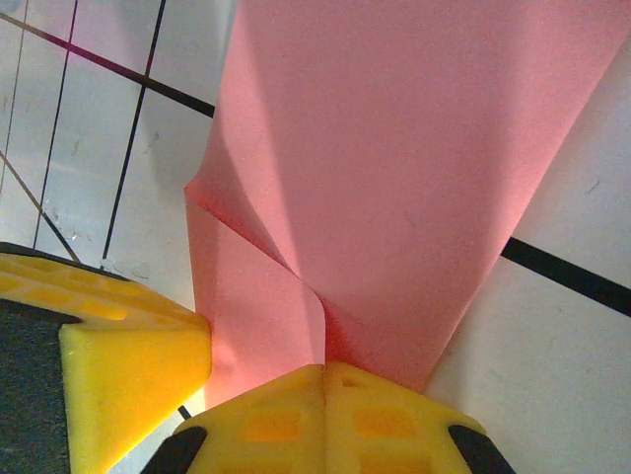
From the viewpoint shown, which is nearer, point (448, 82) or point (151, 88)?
point (448, 82)

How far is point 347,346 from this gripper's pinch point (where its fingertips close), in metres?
0.011

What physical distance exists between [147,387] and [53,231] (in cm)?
18.5

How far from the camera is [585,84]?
65 millimetres

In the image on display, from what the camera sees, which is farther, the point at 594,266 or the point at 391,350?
the point at 391,350

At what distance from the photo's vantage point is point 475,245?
7.6cm

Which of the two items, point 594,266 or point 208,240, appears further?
point 208,240

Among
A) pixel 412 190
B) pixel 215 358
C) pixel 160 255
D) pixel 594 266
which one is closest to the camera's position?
pixel 594 266

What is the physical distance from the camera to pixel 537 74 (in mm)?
69

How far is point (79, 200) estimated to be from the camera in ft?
0.673

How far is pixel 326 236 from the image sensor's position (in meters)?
0.099

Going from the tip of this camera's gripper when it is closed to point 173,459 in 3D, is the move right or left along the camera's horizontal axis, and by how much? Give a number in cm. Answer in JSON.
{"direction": "left", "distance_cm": 2.3}

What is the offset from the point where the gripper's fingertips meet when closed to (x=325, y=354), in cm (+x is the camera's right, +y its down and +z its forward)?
(0.1, -0.6, 0.5)

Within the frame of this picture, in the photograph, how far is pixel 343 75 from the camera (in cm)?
9.6

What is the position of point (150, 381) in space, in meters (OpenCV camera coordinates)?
(-0.039, 0.033, 0.092)

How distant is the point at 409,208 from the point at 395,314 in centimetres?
2.3

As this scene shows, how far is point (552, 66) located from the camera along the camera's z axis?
0.068 metres

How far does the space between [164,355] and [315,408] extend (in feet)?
0.150

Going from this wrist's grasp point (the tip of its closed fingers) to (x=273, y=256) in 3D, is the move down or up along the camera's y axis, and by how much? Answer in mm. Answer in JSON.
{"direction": "up", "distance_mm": 30}

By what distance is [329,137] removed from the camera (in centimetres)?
9.9

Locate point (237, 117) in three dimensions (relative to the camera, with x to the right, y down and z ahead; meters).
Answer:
(-0.025, -0.039, 0.123)

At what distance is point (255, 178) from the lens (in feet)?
0.383

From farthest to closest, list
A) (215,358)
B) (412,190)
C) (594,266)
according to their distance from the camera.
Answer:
(215,358) → (412,190) → (594,266)

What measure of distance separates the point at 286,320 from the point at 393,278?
0.114ft

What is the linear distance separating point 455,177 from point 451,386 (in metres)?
0.042

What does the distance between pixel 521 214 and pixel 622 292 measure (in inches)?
0.77

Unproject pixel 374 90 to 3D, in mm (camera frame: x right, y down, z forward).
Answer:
(14, -35, 91)
